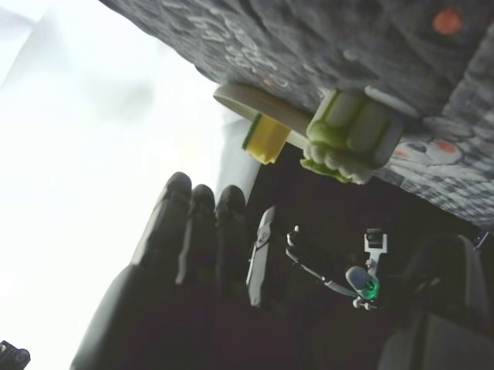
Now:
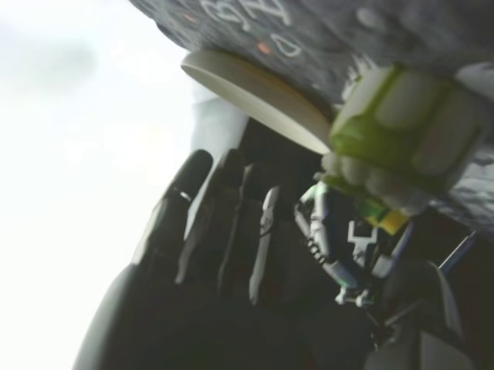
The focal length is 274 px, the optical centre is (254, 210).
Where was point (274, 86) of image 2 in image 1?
[279, 107]
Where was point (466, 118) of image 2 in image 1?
[377, 117]
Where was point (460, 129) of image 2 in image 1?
[374, 123]
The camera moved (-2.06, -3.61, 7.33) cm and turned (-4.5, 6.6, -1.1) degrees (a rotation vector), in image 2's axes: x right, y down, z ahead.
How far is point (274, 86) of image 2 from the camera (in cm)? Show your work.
In image 1: (279, 107)
Lens distortion: small
With the camera's turn undone = (279, 107) rotated by (4.5, -6.6, 1.1) degrees = (250, 82)
Shift in x = 250 - 274 = -24 px
Pixels from centre = 250 - 254 = -4 px
Depth = (focal length * move right - pixels from centre * move ahead) / shift = (274 * (-2.06) - (-4) * 7.33) / (-24) = (-564.44 - (-29.32)) / (-24) = -535.12 / (-24) = 22.3 cm
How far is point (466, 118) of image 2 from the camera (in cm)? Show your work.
In image 1: (377, 117)
Lens distortion: too large to triangulate
Depth: about 9.7 cm
